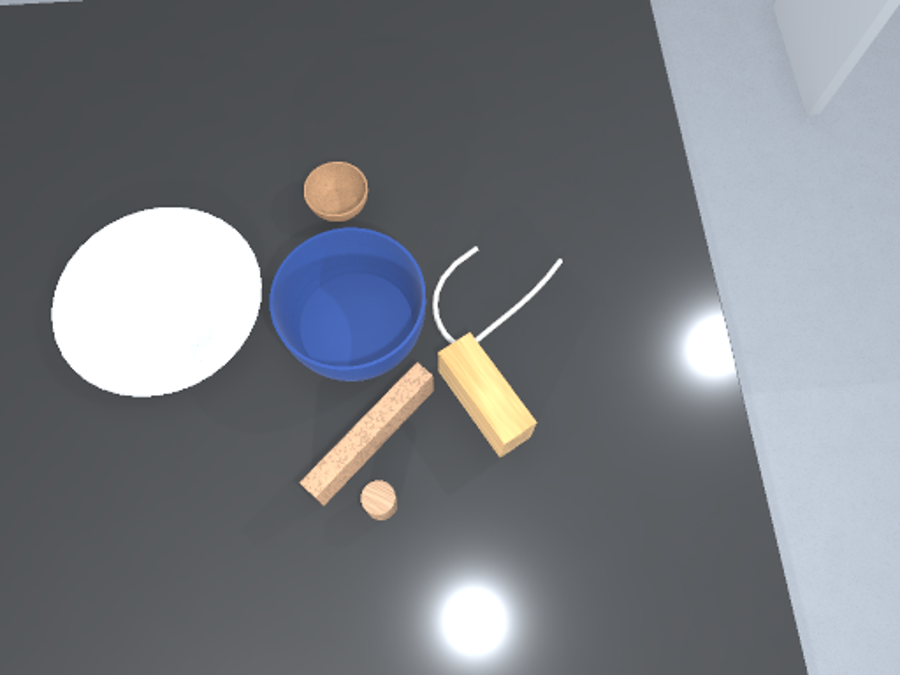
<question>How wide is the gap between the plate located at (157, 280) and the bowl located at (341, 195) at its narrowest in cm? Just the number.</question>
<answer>9.4</answer>
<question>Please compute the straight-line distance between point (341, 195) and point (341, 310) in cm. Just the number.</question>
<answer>16.9</answer>
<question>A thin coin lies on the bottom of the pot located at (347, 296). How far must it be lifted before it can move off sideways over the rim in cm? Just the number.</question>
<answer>8.4</answer>
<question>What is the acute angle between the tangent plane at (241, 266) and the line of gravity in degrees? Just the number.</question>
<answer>77</answer>
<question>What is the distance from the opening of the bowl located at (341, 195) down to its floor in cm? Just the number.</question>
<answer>3.5</answer>
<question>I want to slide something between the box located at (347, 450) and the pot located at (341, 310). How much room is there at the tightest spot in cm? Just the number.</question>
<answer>1.7</answer>
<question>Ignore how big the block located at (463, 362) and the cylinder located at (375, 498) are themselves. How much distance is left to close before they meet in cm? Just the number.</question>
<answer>12.7</answer>
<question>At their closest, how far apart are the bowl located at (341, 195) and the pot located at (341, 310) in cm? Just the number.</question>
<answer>5.0</answer>
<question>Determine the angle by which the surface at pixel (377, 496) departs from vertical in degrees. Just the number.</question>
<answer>90</answer>
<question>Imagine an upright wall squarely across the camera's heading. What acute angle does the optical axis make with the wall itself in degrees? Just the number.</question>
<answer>21</answer>
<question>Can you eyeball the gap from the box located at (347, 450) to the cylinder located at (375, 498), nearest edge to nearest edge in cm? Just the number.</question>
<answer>2.9</answer>
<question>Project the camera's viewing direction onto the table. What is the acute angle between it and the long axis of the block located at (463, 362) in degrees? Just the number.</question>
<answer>35</answer>
